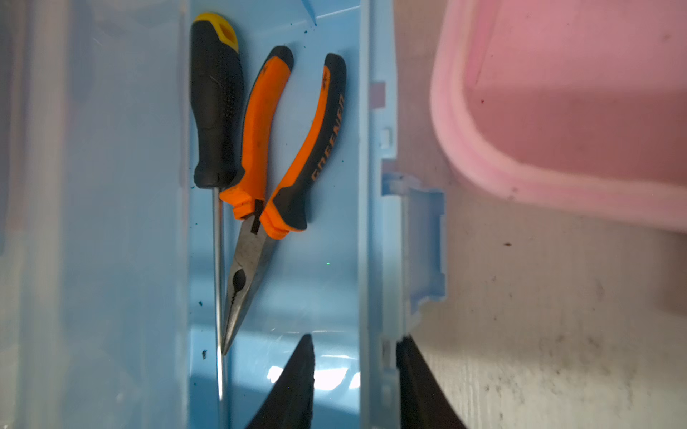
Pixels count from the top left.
Wrist-cam up/down from the gripper axis toward the pink toolbox at pixel column 557, row 111 = up
forward fingertip travel left to the pink toolbox at pixel column 557, row 111 (inches) = 2.2
lateral move to align with the pink toolbox at pixel column 557, row 111 (inches) = 3.8 to the right
